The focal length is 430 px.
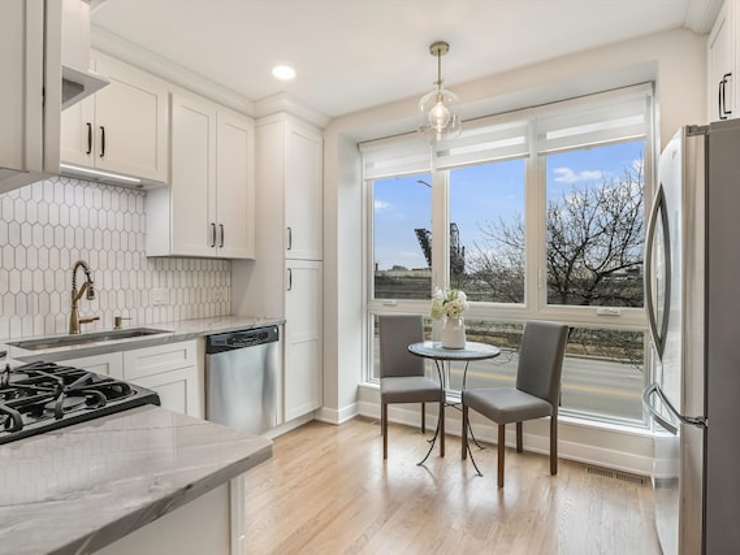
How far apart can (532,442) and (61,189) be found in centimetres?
351

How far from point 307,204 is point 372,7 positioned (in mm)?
1673

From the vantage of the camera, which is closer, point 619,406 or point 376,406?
point 619,406

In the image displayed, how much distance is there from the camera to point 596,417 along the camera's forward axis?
301 cm

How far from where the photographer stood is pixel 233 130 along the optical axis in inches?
132

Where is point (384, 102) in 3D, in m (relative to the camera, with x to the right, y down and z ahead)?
(0.11, -1.40, 3.45)

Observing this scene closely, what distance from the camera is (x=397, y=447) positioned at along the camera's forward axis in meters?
3.15

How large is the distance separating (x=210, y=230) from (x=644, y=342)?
310 centimetres

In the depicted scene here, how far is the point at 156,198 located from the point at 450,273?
7.55ft

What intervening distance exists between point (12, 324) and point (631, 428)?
12.5 feet

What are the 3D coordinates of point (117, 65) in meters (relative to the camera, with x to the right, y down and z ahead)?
(-1.53, -1.28, 2.61)

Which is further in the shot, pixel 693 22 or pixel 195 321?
pixel 195 321

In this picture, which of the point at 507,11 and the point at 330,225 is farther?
the point at 330,225

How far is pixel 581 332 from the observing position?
306 cm

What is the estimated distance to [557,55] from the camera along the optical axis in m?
2.73

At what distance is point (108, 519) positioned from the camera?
61 centimetres

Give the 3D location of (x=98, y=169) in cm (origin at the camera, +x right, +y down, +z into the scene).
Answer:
(-159, -63, 253)

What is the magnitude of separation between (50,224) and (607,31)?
3.45 meters

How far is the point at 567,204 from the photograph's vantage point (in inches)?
123

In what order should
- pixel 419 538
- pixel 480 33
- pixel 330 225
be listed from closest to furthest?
pixel 419 538 < pixel 480 33 < pixel 330 225

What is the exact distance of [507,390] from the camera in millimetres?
2885

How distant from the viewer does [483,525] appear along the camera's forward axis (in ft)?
7.10

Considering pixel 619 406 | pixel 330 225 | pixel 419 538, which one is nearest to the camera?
pixel 419 538
